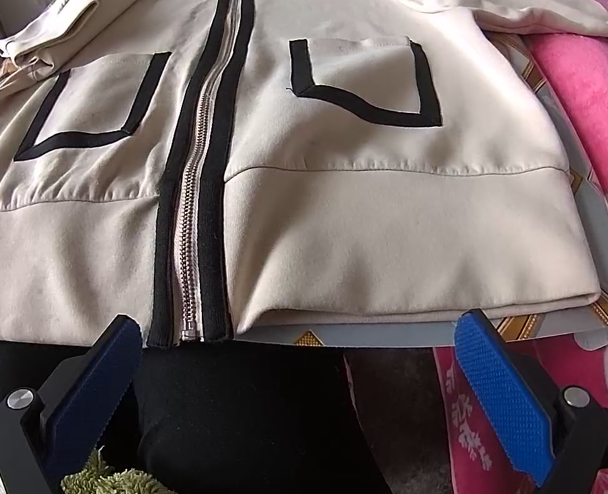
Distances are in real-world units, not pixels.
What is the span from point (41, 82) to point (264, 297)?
0.325 m

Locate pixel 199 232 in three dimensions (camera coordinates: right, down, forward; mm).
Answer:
(-55, -7, 195)

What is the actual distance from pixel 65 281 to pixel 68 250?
0.76 inches

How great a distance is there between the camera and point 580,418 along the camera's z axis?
2.28 inches

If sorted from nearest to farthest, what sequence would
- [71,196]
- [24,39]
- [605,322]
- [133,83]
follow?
[605,322], [71,196], [133,83], [24,39]

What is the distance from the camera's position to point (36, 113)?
10.49 inches

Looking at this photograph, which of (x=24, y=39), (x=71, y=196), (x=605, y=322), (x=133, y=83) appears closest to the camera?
(x=605, y=322)

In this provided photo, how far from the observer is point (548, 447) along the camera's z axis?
5.8 centimetres

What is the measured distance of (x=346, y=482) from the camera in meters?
0.190

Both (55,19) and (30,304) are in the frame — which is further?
(55,19)

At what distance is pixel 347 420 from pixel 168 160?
19.6 centimetres

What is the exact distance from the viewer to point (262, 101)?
0.250m

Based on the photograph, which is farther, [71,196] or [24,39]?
[24,39]

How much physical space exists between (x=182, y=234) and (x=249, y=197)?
4.1cm

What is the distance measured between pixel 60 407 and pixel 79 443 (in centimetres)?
1.1

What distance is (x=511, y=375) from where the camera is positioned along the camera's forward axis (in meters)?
0.078

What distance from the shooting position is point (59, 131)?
0.800 ft

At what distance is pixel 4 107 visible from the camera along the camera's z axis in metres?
0.271

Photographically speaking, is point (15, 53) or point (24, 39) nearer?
point (15, 53)

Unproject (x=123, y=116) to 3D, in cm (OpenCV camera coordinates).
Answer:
(-13.6, -9.5, 25.2)

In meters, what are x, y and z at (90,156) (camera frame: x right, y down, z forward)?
(-0.147, -0.059, 0.229)

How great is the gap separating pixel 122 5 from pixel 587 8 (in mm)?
628

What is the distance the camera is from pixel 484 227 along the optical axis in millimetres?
194
